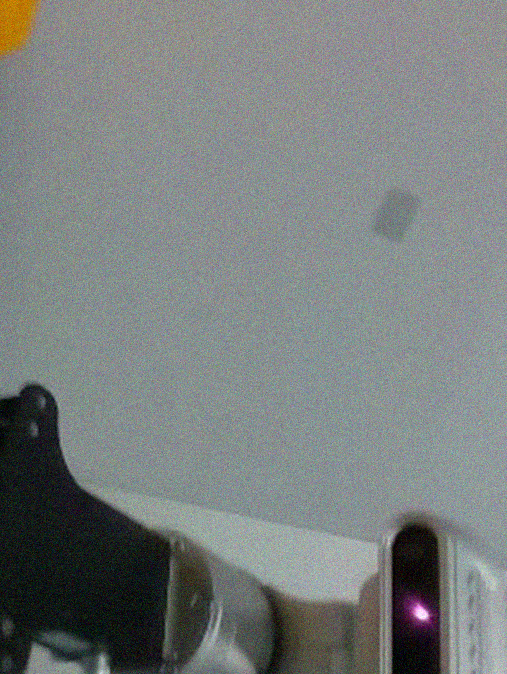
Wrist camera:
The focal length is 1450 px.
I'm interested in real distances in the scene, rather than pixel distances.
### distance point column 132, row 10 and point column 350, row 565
The distance is about 78.1 in.

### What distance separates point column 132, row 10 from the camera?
Its depth is about 35.0 in.

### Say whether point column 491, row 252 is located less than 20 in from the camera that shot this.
nope

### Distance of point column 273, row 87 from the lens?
I'd estimate 34.9 in.

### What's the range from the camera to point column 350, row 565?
Around 108.4 in.

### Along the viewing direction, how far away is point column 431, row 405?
About 35.2 in from the camera.

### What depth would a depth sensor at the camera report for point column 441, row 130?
It's roughly 34.7 in from the lens.

